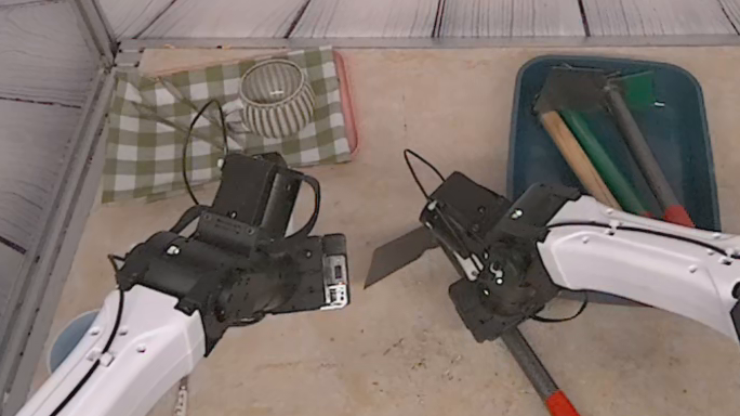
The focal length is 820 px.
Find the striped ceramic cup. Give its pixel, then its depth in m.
(277, 101), 1.062 m
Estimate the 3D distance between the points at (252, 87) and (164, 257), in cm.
57.4
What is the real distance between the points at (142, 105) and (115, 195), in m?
0.149
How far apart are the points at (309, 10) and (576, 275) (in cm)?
72.6
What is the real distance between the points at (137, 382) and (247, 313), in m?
0.116
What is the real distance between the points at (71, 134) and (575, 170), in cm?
72.6
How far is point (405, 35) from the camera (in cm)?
126.9
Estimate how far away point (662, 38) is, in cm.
126.5
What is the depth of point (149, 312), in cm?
53.4
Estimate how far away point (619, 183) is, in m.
1.001
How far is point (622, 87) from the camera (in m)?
1.111
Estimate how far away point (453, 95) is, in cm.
117.3
